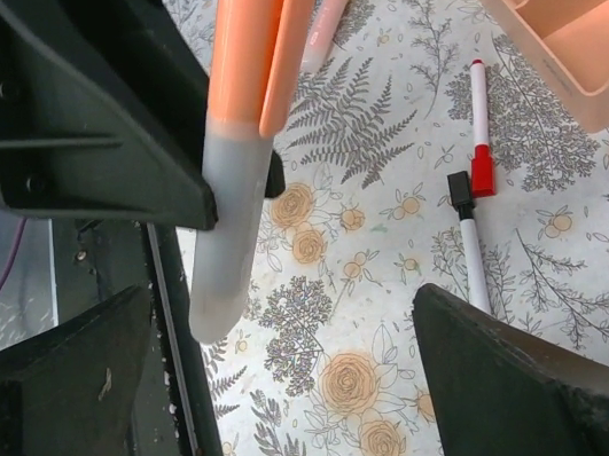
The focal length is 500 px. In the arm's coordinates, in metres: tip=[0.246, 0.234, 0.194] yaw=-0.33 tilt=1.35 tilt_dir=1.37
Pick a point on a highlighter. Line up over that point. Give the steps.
Highlighter: pixel (244, 148)
Where the gripper would land: (443, 379)
Offset right in the picture ≈ 0.012 m (as if seen from straight overhead; perspective puts the point's pixel left of the landing spot)
Offset up in the picture ≈ 0.025 m
Picture right, in the arm's axes = (cos(yaw), sin(yaw)) = (cos(-0.33), sin(-0.33)) = (0.946, -0.324)
Picture up, in the arm's axes = (-sin(yaw), cos(yaw)) = (0.324, 0.946)
Move = offset right × picture right + offset up × picture up = 0.012 × (0.946, -0.324) + 0.025 × (0.324, 0.946) = (0.019, 0.020) m
New position = tip + move = (0.246, 0.234) + (0.019, 0.020) = (0.265, 0.254) m
Distance to move = √(0.019² + 0.020²) = 0.028 m
Already lined up (within 0.02 m)? 0.028 ≥ 0.02, so no
